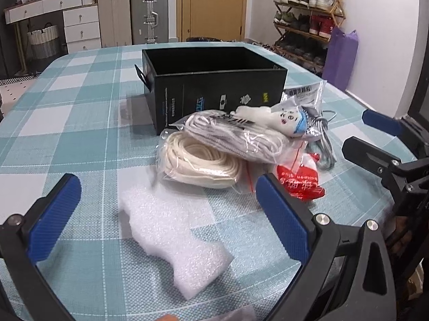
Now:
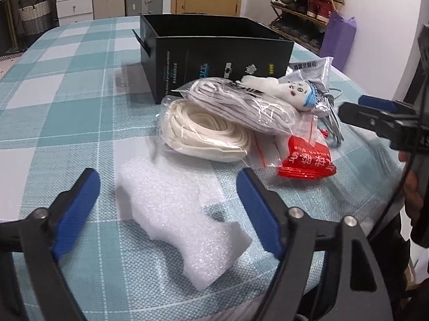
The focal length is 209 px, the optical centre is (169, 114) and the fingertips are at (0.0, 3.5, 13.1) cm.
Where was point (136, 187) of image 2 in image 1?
[134, 210]
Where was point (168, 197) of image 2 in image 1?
[161, 219]
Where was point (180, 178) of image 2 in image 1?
[173, 203]
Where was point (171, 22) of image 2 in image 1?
[170, 57]
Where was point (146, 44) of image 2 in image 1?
[147, 79]
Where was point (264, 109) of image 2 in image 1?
[251, 140]
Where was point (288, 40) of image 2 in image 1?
[282, 68]
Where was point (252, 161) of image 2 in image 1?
[242, 188]
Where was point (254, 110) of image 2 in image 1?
[242, 142]
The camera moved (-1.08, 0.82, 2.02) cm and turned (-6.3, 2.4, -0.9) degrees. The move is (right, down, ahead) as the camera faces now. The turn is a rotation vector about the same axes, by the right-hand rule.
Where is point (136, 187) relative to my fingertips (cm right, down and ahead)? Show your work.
Same point in image 1: (134, 210)
Lens distortion: too large to triangulate
Estimated depth ≈ 11.6 cm
Right of the camera ≈ -1.9 cm
Down from the camera ≈ 4.3 cm
Offset = (right, down, depth) - fingertips = (-1.9, 4.3, 11.6) - (0.0, 3.5, 13.1) = (-1.9, 0.8, -1.5) cm
If I closed now, would that point be between the fingertips? yes
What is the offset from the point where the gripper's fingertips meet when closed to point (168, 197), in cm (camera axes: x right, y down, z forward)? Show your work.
Same point in image 1: (161, 219)
Lens distortion: large, but it mostly cancels out here
Without the rotation = (161, 219) rotated by (6.3, -2.4, 0.9) degrees = (151, 192)
Parallax in x = 151 - 168 = -17 px
Pixels from centre = 151 - 169 = -18 px
Depth = (focal length * move right - pixels from centre * move ahead) / parallax = (209 * (-1.08) - (-18) * 2.02) / (-17) = (-225.72 - (-36.36)) / (-17) = -189.36 / (-17) = 11.1 cm
Right of the camera ≈ -0.1 cm
Down from the camera ≈ 4.7 cm
Offset = (right, down, depth) - fingertips = (-0.1, 4.7, 11.1) - (0.0, 3.5, 13.1) = (-0.1, 1.2, -2.0) cm
If I closed now, would that point be between the fingertips? yes
